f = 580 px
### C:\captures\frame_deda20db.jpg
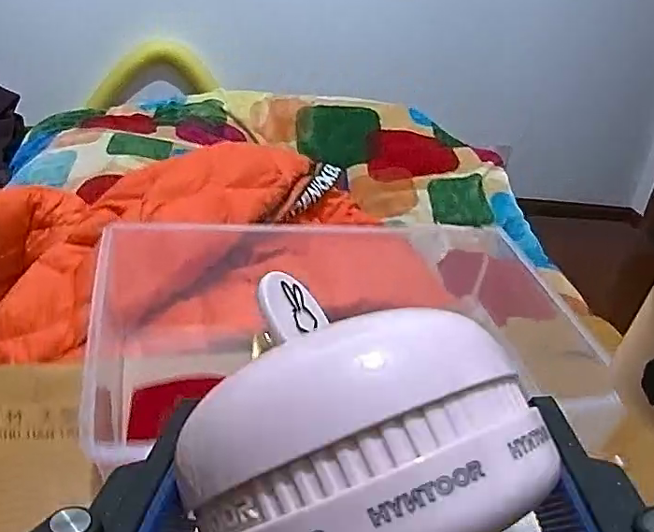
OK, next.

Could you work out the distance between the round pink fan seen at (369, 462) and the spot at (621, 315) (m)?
Approximately 2.02 m.
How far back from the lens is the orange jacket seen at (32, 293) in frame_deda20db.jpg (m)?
The depth is 0.39 m.
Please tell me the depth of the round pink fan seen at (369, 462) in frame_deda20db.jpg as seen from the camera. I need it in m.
Looks like 0.08 m.
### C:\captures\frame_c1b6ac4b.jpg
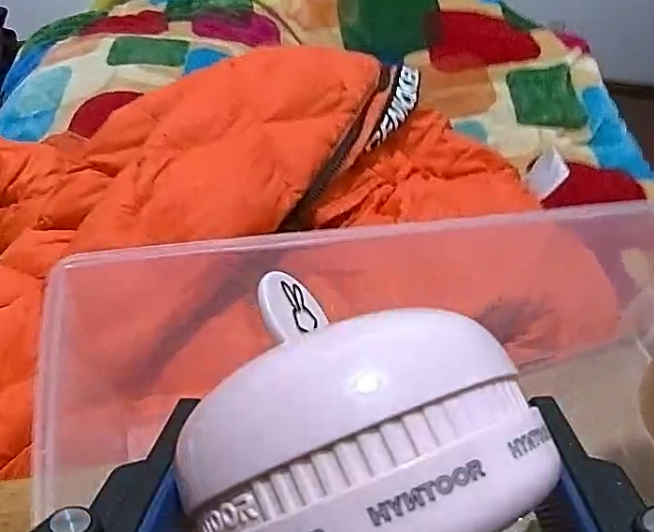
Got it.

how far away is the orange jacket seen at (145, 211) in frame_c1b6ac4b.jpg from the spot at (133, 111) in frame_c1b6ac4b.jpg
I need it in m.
Approximately 0.08 m.
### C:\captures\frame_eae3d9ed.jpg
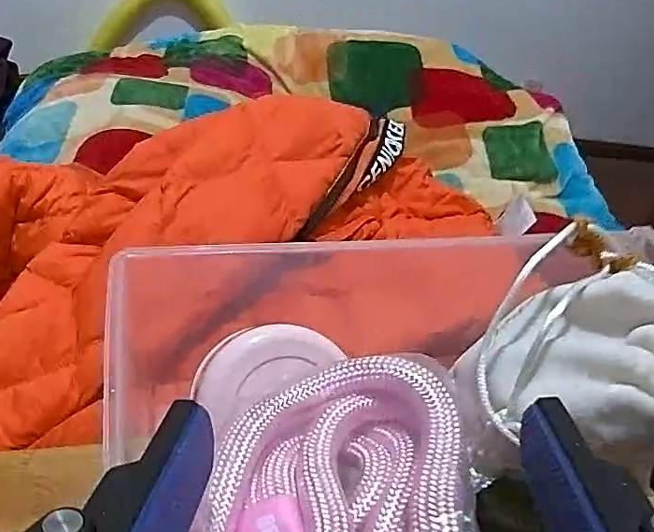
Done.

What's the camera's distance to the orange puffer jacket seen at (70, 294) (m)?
Around 0.30 m.
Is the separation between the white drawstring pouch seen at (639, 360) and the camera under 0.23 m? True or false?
True.
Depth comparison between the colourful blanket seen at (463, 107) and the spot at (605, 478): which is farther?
That's the colourful blanket seen at (463, 107).
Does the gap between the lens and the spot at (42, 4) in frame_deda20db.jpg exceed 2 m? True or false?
False.
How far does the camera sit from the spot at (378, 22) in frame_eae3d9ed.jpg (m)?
1.72 m.
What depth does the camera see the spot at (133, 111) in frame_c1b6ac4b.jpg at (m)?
Looks like 0.30 m.
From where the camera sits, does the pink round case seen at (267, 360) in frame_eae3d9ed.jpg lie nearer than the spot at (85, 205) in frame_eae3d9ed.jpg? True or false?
True.
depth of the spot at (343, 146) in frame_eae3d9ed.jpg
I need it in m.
Depth: 0.38 m.
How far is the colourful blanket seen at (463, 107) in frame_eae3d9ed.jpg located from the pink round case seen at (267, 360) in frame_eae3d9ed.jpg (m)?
Looks like 0.71 m.
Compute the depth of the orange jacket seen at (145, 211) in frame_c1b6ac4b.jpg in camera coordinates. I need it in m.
It's 0.26 m away.
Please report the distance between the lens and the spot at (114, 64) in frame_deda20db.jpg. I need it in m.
Roughly 1.65 m.
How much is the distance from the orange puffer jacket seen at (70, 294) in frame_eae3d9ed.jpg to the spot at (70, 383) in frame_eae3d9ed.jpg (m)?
The distance is about 0.06 m.
